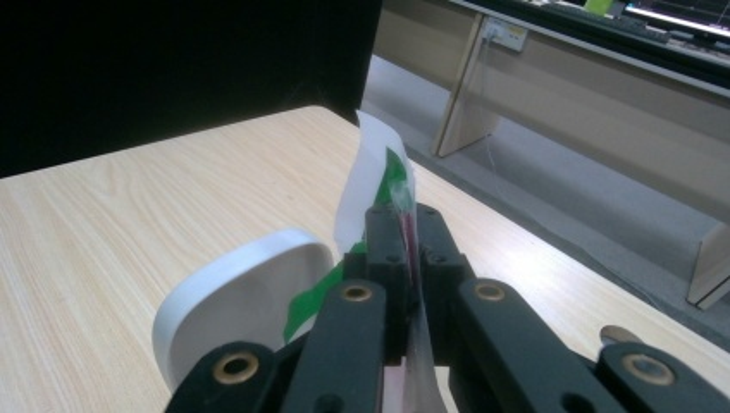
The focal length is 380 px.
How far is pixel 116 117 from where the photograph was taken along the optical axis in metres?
0.853

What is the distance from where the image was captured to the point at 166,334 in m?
0.118

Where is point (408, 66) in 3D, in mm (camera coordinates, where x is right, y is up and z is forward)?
(221, 693, 1848)

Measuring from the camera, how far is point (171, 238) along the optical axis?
14.26 inches

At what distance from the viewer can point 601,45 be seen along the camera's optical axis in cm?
117.8

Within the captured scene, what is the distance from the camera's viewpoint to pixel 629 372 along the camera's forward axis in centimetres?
5.3

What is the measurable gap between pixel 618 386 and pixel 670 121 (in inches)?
59.64

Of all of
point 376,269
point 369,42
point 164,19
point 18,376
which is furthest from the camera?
point 369,42

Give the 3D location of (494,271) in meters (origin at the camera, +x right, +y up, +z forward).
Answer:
(0.142, -0.070, 0.405)

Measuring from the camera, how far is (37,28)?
2.210 feet

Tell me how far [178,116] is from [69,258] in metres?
0.741

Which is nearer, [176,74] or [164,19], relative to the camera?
[164,19]

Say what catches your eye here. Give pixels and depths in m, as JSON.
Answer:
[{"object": "white round lid", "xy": [240, 302], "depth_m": 0.132}]

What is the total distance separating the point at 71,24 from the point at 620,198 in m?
2.264

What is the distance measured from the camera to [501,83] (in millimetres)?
1586

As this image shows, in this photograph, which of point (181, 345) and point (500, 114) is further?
point (500, 114)

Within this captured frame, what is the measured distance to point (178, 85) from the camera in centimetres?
93.1

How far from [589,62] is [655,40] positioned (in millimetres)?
210
